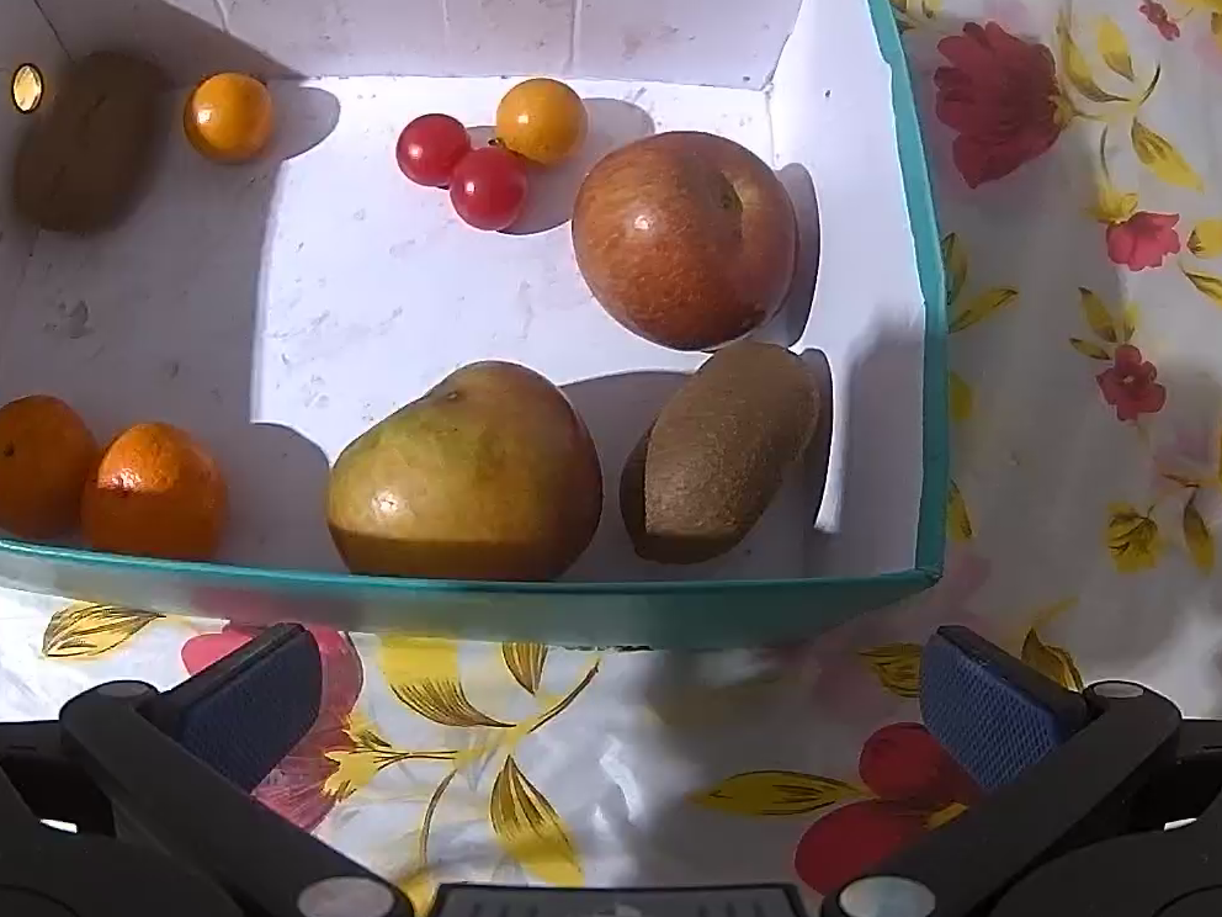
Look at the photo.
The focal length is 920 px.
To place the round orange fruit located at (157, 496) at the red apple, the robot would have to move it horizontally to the right in the image.
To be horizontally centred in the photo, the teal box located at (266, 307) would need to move right.
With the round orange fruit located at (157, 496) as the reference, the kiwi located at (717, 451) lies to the right in the picture.
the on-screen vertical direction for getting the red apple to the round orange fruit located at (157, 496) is down
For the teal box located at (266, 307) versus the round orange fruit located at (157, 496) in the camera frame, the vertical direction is up.
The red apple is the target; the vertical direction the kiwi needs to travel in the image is up.
